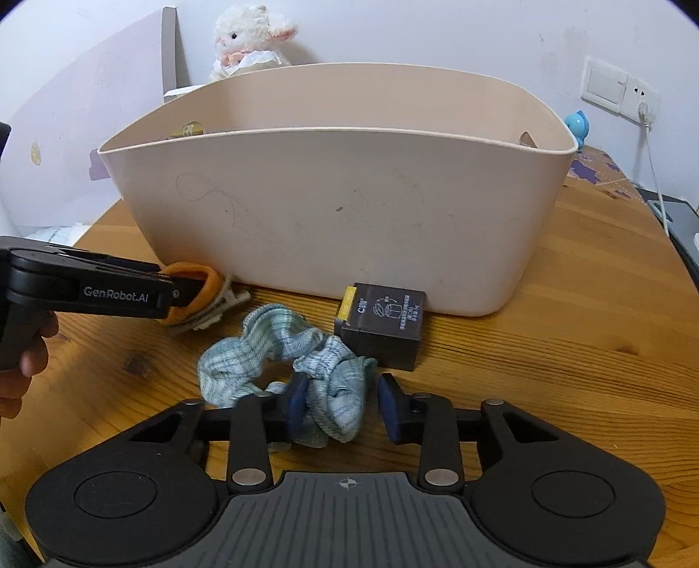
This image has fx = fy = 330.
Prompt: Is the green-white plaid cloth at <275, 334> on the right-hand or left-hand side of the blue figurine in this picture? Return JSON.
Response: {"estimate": "left"}

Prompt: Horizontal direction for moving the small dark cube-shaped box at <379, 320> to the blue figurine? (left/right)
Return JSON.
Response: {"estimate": "right"}

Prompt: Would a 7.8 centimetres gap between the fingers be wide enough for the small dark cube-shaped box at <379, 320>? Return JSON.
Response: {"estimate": true}

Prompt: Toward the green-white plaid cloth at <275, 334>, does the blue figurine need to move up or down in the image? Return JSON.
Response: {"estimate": "down"}

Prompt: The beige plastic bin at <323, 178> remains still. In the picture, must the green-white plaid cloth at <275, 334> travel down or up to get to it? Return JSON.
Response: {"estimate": "up"}

